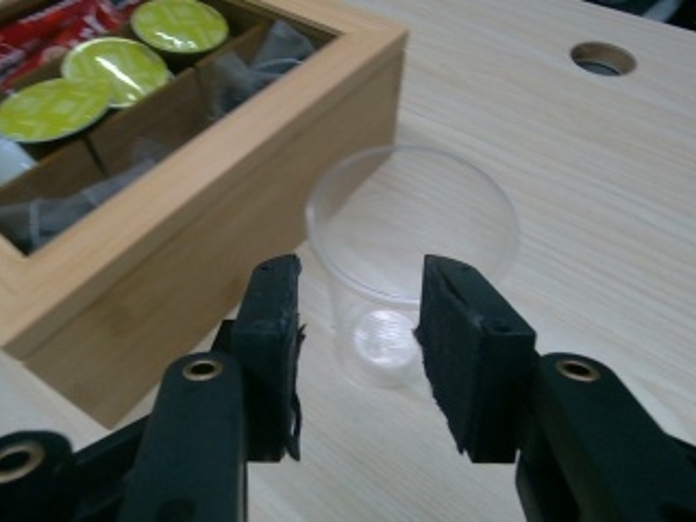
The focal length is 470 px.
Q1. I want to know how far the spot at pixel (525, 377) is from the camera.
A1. 3 inches

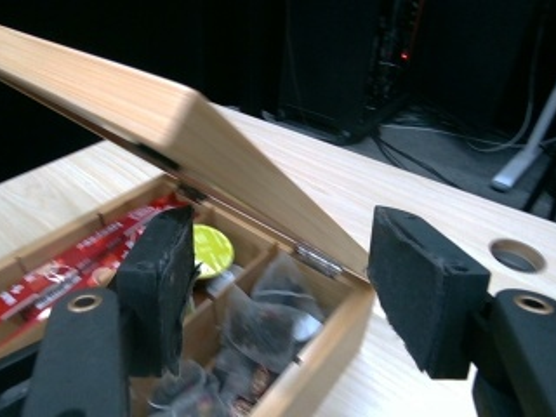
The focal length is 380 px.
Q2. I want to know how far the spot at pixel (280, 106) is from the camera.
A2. 77 inches

